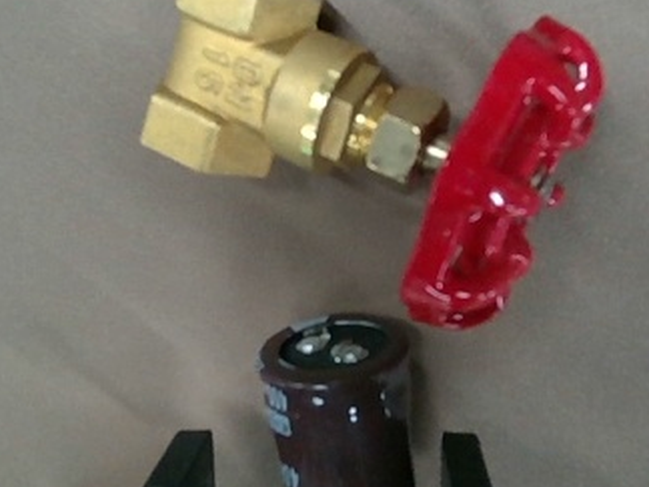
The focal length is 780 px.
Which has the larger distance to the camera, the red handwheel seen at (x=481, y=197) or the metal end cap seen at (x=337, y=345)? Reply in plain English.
The more distant is the metal end cap.
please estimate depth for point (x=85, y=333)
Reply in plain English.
Close to 178mm.
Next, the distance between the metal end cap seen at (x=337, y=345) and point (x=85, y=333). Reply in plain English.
Somewhere around 62mm.
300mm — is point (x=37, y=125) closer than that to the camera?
yep
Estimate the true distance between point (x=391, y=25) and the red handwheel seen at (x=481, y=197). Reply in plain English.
Roughly 53mm.
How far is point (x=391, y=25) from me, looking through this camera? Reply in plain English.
Maybe 143mm.
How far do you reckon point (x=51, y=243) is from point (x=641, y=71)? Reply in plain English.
My estimate is 126mm.
